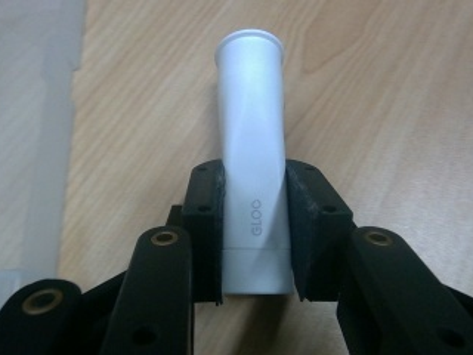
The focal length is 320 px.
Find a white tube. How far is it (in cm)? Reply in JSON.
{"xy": [256, 243], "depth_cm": 8.7}
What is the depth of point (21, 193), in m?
0.13
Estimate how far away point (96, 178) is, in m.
0.12
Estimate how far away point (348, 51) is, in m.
0.14
